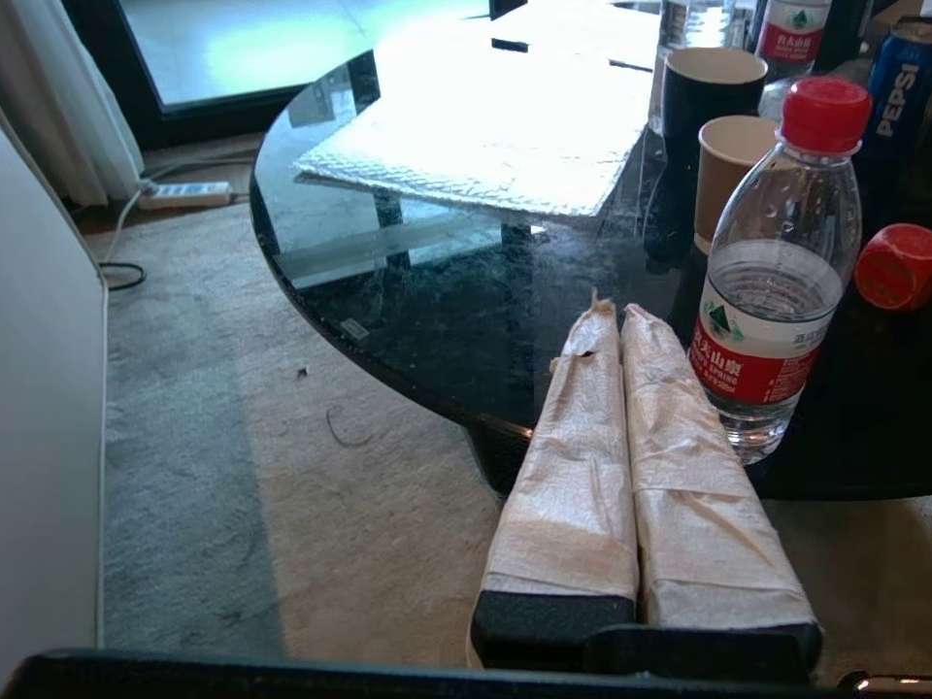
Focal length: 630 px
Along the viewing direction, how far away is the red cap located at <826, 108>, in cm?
Estimated at 23.4 cm.
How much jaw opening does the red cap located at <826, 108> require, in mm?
Somewhere near 32 mm.
